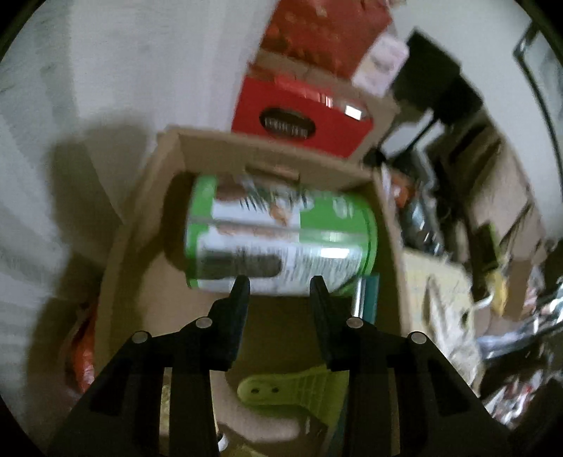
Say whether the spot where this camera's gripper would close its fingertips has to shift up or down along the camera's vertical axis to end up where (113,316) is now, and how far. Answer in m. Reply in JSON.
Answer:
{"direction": "down", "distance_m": 0.020}

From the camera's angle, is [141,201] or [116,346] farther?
[141,201]

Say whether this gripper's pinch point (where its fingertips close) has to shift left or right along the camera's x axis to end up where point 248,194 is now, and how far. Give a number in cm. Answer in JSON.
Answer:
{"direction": "left", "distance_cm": 2.3}

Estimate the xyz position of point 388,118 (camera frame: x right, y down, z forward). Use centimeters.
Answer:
(27.4, -27.2, 44.5)

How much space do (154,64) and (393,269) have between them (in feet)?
0.827

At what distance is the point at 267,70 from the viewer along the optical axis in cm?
35.2

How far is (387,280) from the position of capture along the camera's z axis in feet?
0.591

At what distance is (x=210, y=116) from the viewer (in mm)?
259

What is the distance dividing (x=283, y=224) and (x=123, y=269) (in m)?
0.117

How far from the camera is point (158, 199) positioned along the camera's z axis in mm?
161

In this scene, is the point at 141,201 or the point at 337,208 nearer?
the point at 141,201

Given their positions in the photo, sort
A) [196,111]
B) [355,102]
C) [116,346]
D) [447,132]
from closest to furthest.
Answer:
[116,346], [196,111], [355,102], [447,132]

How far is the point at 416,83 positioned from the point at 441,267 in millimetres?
499

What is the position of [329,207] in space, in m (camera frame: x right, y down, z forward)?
(0.040, -0.015, 0.169)

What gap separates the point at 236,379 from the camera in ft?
0.549

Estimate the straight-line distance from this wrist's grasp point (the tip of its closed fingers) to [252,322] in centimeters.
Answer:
9.6

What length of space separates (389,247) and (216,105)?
270 millimetres

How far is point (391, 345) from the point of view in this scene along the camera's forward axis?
0.066 meters

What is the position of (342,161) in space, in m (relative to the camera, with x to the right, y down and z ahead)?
(0.068, -0.071, 0.221)

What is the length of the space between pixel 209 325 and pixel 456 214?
91.1 cm

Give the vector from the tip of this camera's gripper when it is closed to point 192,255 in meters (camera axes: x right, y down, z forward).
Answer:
(-0.060, -0.015, 0.010)

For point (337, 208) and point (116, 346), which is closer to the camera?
point (116, 346)

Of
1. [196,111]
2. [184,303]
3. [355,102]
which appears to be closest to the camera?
[184,303]

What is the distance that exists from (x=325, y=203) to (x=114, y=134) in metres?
0.162

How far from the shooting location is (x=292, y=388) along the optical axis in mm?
172

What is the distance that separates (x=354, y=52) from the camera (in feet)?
1.097

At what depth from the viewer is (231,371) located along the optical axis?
170mm
